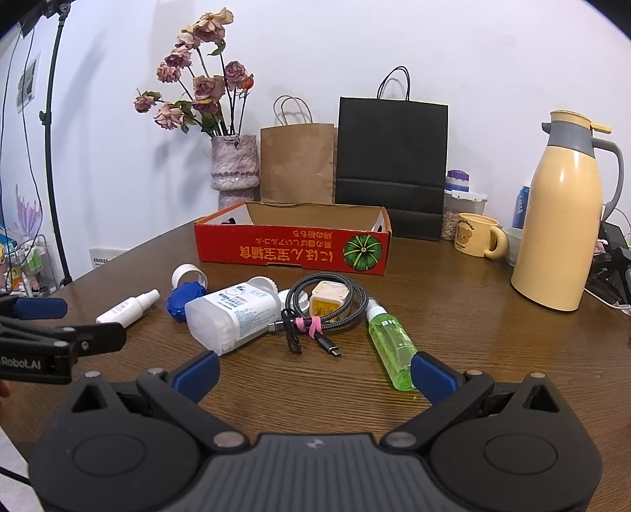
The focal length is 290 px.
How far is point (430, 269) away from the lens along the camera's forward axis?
48.7 centimetres

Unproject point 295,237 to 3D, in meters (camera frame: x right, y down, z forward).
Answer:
(-0.033, -0.072, 0.451)

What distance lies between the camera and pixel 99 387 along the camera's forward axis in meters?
0.06

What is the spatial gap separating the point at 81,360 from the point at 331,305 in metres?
0.30

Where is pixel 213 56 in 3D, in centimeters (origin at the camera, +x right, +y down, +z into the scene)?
(-32.0, -70.9, 66.5)

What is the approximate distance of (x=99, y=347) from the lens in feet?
0.45

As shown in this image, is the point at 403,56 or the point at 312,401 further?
the point at 403,56

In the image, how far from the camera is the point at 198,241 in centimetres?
48.4

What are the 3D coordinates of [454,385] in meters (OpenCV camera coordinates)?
(0.048, 0.035, 0.090)

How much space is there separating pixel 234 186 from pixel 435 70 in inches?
24.54

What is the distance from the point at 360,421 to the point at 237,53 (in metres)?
0.95

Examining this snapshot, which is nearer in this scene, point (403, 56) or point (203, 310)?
point (203, 310)

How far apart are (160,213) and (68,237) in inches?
30.92

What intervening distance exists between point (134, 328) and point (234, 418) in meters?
0.19

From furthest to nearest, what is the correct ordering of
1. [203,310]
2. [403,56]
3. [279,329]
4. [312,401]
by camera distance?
[403,56] → [279,329] → [203,310] → [312,401]

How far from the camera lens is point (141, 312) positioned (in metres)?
0.32

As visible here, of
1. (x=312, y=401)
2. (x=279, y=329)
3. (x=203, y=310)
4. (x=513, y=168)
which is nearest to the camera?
(x=312, y=401)

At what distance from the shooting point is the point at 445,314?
1.146 ft

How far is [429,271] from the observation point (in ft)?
1.58

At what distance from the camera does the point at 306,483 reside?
43 millimetres

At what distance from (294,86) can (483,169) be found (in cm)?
56.1

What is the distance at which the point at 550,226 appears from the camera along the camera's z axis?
32.7 centimetres
